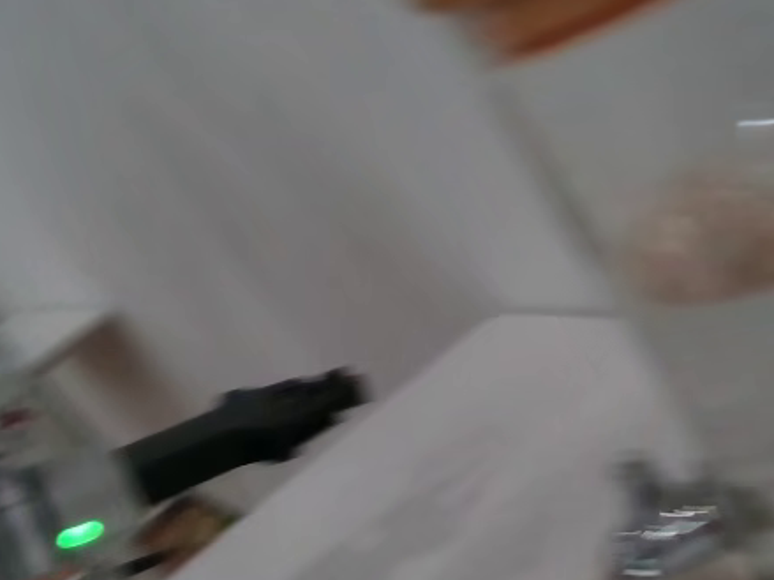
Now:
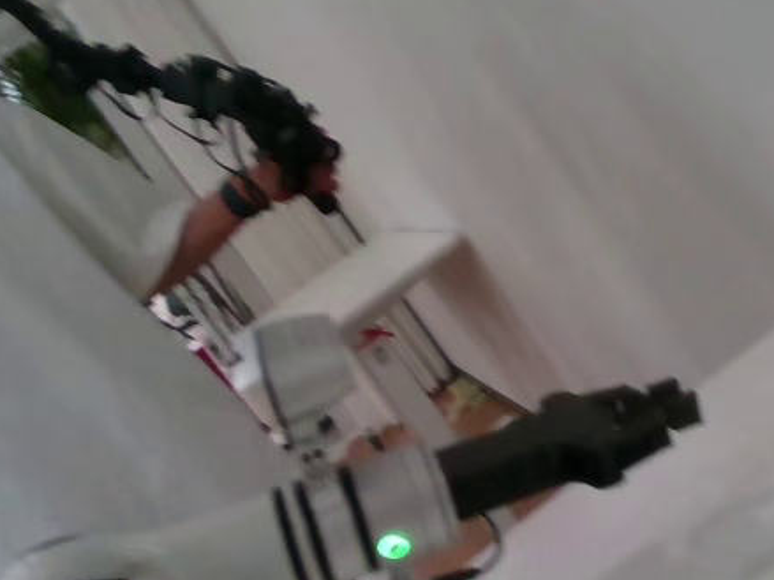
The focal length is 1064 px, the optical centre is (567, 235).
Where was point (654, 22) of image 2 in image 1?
[305, 97]
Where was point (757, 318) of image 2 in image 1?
[409, 368]
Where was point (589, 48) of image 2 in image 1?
[244, 120]
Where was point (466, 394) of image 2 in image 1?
hidden
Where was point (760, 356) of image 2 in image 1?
[404, 396]
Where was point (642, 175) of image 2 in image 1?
[299, 239]
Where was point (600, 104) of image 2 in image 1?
[256, 173]
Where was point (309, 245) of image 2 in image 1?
out of view
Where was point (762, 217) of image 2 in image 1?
[409, 274]
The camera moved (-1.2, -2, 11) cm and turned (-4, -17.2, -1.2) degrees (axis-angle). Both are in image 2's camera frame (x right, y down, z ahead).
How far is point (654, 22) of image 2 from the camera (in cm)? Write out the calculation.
In image 1: (305, 97)
Lens distortion: small
Without the rotation = (305, 97) rotated by (4, 17.2, 1.2) degrees = (632, 23)
Disparity in x = 632 - 654 = -22 px
Pixels from centre = 632 - 567 = 65 px
Depth = (focal length · move right - pixels from centre · move ahead) / disparity = (1064 · (-1.2) - 65 · 11) / (-22) = (-1276.8 - 715) / (-22) = -1991.8 / (-22) = 90.5 cm
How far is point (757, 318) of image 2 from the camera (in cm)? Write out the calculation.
In image 1: (409, 368)
Lens distortion: small
Without the rotation = (409, 368) rotated by (4, 17.2, 1.2) degrees = (729, 293)
Disparity in x = 729 - 757 = -28 px
Pixels from centre = 729 - 567 = 162 px
Depth = (focal length · move right - pixels from centre · move ahead) / disparity = (1064 · (-1.2) - 162 · 11) / (-28) = (-1276.8 - 1782) / (-28) = -3058.8 / (-28) = 109.2 cm
